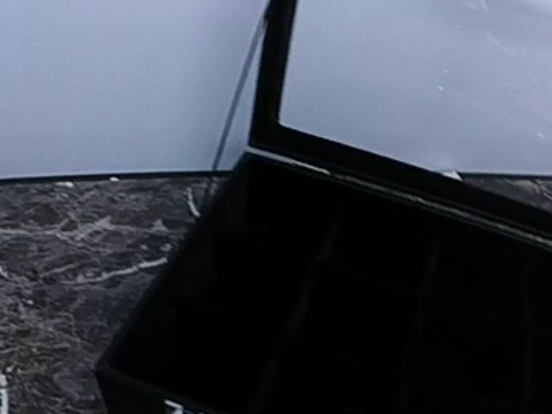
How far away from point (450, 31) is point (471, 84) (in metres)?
0.059

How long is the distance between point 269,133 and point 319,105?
4.8 cm

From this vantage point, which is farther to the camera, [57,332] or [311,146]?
[311,146]

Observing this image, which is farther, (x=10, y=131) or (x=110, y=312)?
(x=10, y=131)

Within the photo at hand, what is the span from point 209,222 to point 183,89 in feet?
0.545

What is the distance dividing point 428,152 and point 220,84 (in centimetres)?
20.6

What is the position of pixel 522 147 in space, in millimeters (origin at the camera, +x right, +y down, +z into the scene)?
(242, -62, 512)

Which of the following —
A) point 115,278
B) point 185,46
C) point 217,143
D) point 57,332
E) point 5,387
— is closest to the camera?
point 5,387

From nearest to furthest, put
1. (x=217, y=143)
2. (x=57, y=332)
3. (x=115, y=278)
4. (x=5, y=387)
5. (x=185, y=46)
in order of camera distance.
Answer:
(x=5, y=387) → (x=57, y=332) → (x=115, y=278) → (x=185, y=46) → (x=217, y=143)

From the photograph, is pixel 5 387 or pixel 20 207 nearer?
pixel 5 387

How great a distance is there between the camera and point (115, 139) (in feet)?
1.769

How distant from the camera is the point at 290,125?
474 millimetres

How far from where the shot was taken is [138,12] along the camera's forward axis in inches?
18.13

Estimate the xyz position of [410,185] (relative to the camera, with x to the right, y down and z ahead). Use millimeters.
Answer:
(111, -19, 451)

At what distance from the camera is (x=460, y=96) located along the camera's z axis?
1.549 feet

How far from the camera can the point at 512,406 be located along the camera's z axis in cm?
32.5

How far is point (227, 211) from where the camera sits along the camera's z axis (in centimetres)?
43.7

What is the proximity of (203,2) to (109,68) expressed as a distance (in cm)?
10.6

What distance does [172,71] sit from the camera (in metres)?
0.505

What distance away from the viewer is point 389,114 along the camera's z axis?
1.576ft

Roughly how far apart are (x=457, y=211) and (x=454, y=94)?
108 mm

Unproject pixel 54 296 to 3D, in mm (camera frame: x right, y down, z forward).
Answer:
(-184, 71, 432)

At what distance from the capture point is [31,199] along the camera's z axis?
52.0cm
